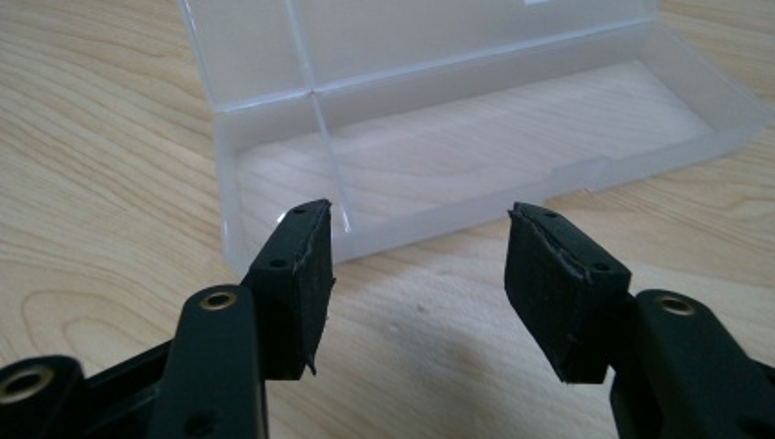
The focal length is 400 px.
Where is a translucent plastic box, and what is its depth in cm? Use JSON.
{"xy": [476, 138], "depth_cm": 17.7}
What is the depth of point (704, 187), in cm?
15.9
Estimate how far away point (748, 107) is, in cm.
18.0
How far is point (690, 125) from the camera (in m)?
0.177
